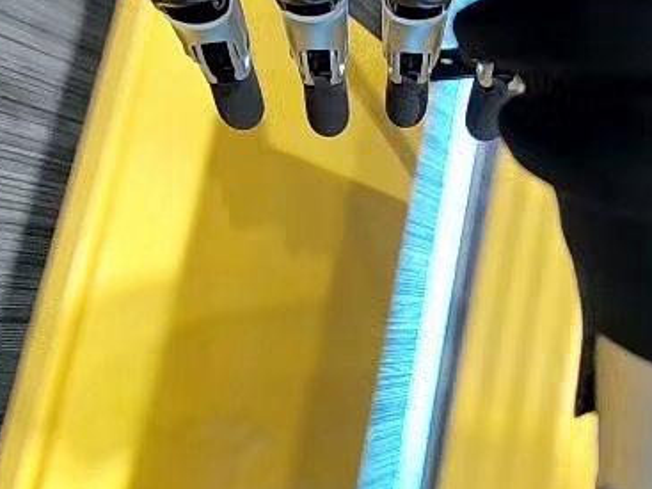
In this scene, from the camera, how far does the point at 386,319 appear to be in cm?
75.2

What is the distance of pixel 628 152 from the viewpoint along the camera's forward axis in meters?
0.05

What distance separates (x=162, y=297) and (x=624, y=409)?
42.5 cm

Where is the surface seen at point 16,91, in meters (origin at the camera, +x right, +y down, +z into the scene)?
(-0.276, -0.137, 0.517)

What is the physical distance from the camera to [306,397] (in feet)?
2.05

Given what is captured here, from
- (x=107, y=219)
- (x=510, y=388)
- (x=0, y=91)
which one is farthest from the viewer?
(x=0, y=91)

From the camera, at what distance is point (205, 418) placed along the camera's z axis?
0.51 meters

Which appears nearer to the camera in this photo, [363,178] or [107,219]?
[107,219]

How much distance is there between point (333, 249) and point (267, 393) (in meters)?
0.17

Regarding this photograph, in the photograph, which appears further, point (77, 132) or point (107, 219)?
point (77, 132)

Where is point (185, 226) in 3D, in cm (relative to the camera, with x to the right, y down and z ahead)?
(-11.6, -1.5, 46.9)

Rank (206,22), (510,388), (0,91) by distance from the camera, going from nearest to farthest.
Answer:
(206,22)
(510,388)
(0,91)

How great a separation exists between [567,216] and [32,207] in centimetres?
55.8

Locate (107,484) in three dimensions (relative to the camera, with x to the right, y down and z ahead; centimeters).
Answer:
(-16.7, 18.4, 43.8)

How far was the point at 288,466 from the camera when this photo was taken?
0.61m

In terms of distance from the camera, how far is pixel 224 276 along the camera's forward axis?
50.9 cm

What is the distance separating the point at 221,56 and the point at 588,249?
0.355 ft

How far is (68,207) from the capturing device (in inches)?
17.08

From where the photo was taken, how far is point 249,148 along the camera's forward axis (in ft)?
1.70

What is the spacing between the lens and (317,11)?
0.14 metres

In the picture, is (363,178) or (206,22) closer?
(206,22)

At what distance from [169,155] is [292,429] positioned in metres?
0.33

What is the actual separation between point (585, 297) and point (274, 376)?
530mm
